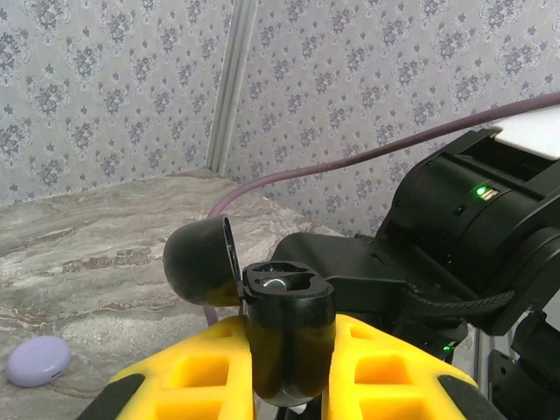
How far from the camera would you say the black charging case near (x=287, y=324) is?
[A] 5 cm
[B] 7 cm
[C] 10 cm
-> B
What's the as-the-crow-flies distance from point (x=489, y=398) to the black charging case near (x=287, y=324)?
[A] 290 cm
[B] 161 cm
[C] 50 cm
[D] 90 cm
-> C
So which is further, point (x=291, y=206) or point (x=158, y=295)?
[A] point (x=291, y=206)
[B] point (x=158, y=295)
-> A
Tell me the distance from the viewpoint to point (x=489, y=398).
[A] 217 cm
[B] 74 cm
[C] 127 cm
[D] 43 cm
-> D
Could you estimate how far point (x=309, y=306) is from the camera?
[A] 14 cm
[B] 3 cm
[C] 7 cm
[D] 2 cm
-> C
